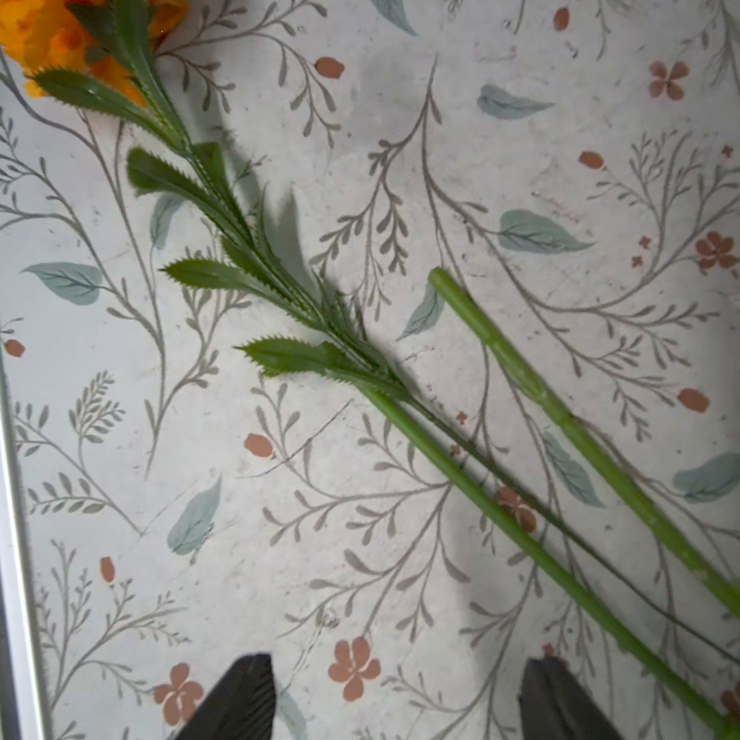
How far are the fingers' ends from the marigold stem at (479, 494)? A rough figure will do.
~7 centimeters
